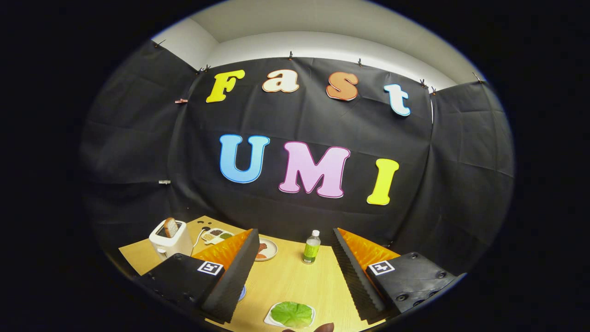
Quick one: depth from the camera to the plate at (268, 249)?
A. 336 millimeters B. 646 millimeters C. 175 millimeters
B
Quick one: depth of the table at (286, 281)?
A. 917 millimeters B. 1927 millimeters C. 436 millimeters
C
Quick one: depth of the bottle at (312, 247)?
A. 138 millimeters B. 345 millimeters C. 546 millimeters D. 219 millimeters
C
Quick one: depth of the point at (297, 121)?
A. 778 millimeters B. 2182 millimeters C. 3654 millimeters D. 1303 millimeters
A
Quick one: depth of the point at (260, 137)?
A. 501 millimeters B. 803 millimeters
B
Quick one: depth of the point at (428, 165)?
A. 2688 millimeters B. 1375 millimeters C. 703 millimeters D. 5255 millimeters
C
